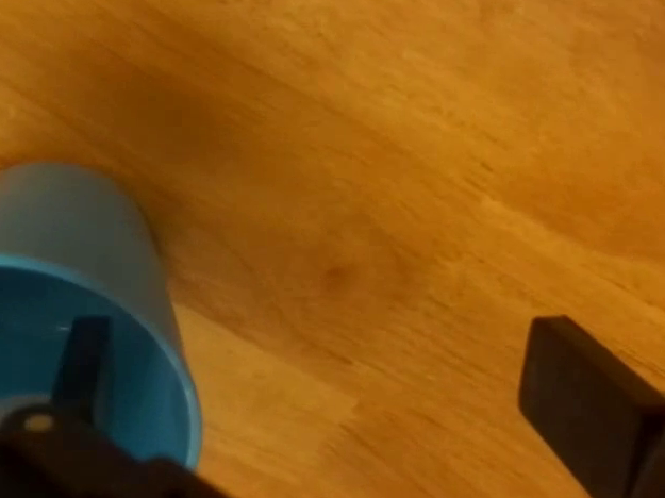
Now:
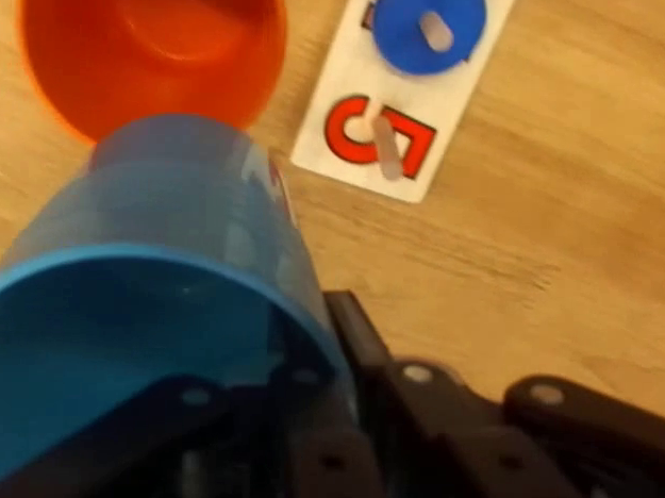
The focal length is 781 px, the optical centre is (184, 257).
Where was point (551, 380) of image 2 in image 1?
on the gripper
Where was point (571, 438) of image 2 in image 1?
on the gripper
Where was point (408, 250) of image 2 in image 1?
out of view
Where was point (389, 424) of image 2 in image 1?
on the gripper
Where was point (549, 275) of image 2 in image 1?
out of view
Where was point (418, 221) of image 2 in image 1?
out of view
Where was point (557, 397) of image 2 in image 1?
on the gripper
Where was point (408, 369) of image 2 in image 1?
on the gripper
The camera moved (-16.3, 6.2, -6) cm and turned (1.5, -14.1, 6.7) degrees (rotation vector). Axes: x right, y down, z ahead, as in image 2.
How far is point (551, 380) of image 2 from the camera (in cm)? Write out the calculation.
In image 1: it moves with the camera, so can't triangulate
Estimated depth ≈ 12.6 cm
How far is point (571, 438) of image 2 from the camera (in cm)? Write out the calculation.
In image 1: it moves with the camera, so can't triangulate
Estimated depth ≈ 11.3 cm
